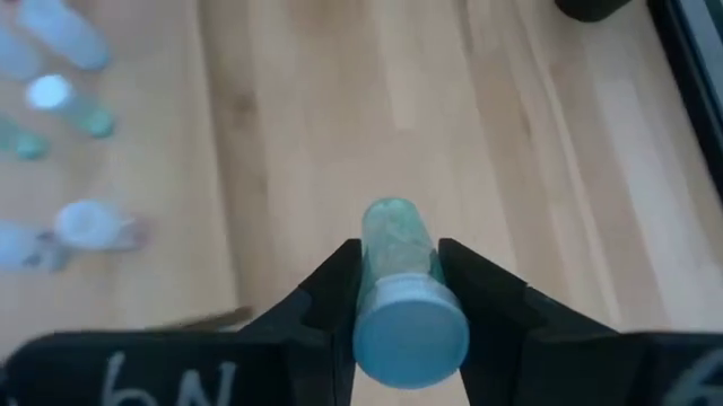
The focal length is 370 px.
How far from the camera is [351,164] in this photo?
0.383m

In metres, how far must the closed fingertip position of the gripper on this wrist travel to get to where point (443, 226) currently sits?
0.271

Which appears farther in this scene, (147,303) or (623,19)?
(623,19)

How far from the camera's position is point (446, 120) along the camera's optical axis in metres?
0.401

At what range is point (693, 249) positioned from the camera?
0.377 meters

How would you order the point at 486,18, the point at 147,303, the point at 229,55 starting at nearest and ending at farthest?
the point at 147,303
the point at 229,55
the point at 486,18

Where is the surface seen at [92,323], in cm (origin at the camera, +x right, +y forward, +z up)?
(-22.2, 29.1, -9.9)

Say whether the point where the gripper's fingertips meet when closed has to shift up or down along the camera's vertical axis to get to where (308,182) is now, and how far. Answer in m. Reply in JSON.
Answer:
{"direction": "up", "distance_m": 0.039}

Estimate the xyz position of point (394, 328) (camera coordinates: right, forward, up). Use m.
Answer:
(0.006, 0.073, -0.026)

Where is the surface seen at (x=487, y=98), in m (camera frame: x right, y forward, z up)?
(0.141, 0.410, 0.117)

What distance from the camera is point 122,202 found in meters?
0.316

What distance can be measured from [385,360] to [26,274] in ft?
1.189

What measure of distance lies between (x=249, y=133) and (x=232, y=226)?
101 mm

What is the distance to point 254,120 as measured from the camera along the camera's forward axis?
38.8 centimetres

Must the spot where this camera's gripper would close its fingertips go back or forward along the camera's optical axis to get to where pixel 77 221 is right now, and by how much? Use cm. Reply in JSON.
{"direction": "forward", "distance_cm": 14.2}

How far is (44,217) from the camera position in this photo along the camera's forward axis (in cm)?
30.9

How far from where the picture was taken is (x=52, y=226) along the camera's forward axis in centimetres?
30.8

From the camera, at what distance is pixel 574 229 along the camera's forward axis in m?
0.376

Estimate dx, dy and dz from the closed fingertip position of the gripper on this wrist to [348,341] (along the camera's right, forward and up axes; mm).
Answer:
(-14, -34, -11)

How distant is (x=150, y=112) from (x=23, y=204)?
132 mm

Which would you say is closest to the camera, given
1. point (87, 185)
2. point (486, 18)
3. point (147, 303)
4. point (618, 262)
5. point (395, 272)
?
point (395, 272)

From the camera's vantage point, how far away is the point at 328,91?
15.81 inches

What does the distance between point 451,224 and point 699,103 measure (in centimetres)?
32.6

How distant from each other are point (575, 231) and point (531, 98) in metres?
0.157

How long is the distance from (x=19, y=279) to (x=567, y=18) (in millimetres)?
629

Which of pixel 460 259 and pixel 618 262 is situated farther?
pixel 618 262

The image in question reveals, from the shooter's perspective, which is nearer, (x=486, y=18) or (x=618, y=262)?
(x=618, y=262)
